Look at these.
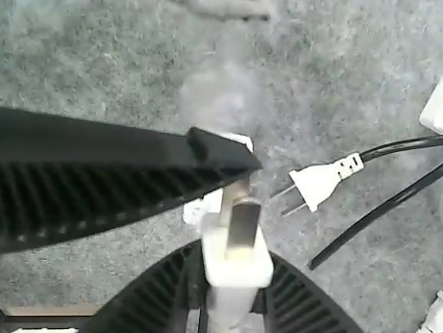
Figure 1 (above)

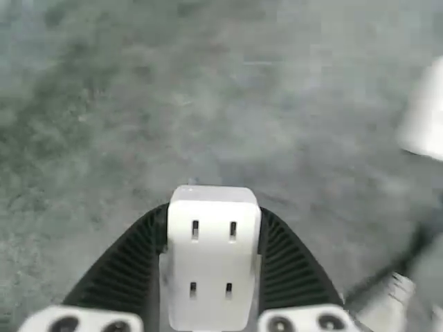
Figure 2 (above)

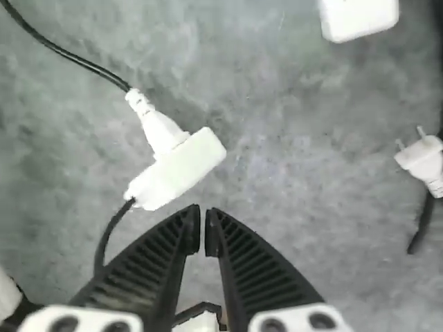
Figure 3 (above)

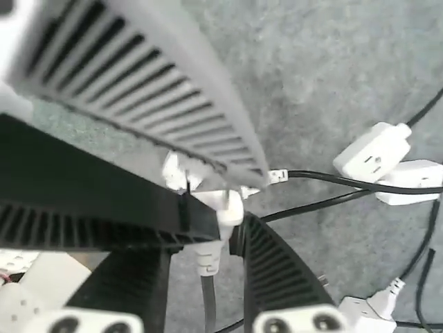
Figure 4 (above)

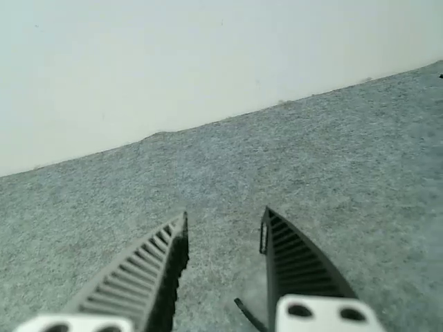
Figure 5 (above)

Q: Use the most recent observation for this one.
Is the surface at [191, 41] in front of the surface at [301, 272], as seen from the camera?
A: No
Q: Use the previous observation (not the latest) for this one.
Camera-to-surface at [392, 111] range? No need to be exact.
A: 247 millimetres from the camera.
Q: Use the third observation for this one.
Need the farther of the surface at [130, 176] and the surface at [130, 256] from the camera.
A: Looks like the surface at [130, 176].
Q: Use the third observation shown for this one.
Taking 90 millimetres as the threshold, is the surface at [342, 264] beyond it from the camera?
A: Yes
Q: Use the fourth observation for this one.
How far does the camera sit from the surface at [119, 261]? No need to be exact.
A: 91 millimetres, roughly.
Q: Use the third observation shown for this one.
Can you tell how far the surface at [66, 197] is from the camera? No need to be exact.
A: 207 millimetres.
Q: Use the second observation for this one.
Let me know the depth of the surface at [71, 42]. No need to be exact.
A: It's 154 millimetres away.
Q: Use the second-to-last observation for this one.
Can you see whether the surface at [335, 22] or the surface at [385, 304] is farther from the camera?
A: Looks like the surface at [385, 304].
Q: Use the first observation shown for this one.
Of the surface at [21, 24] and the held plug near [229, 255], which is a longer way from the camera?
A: The surface at [21, 24] lies farther out.
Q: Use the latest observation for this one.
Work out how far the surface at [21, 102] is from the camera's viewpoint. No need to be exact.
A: Maybe 424 millimetres.
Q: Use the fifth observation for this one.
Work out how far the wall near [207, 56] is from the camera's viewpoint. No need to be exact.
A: It's roughly 408 millimetres from the lens.
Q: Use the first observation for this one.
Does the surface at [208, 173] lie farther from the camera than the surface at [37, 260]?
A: No
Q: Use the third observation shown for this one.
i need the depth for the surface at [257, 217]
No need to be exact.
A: 215 millimetres from the camera.
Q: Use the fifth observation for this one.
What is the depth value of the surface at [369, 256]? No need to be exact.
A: I'd say 225 millimetres.
